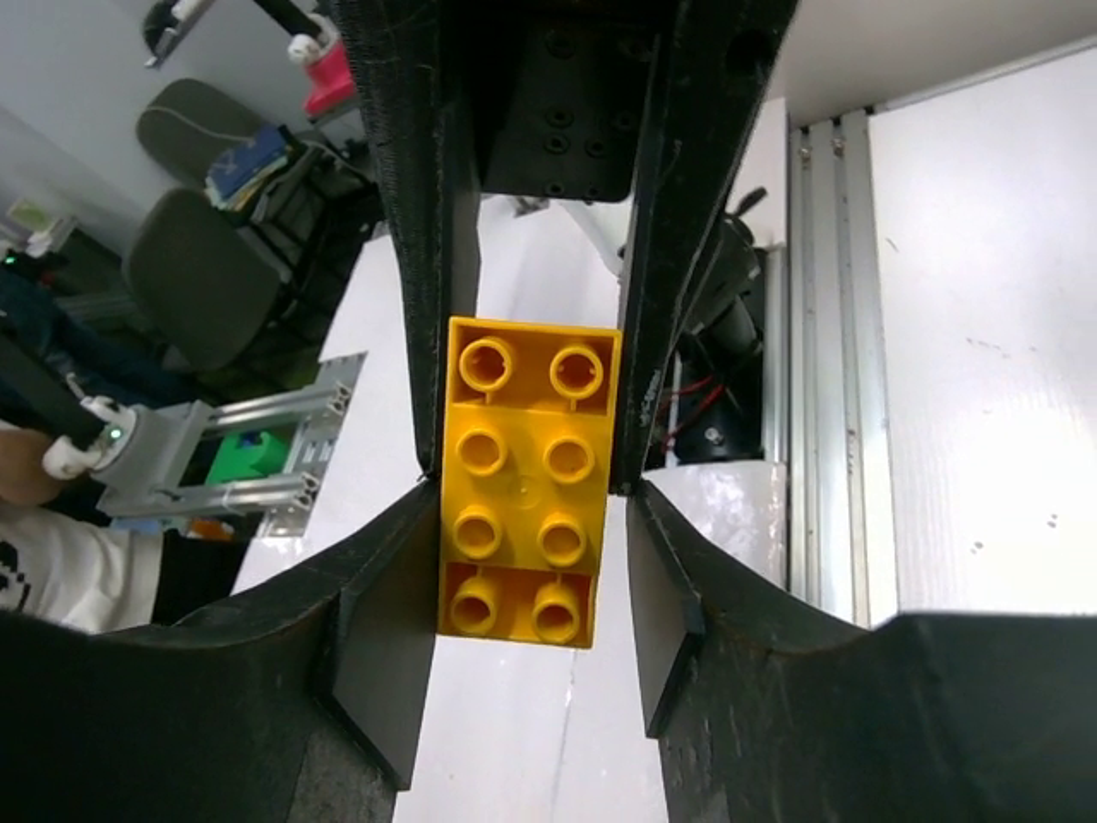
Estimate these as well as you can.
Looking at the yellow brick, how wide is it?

My estimate is 3.1 centimeters.

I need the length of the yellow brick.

Roughly 6.1 centimeters at its longest.

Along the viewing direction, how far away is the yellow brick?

Roughly 12.6 centimeters.

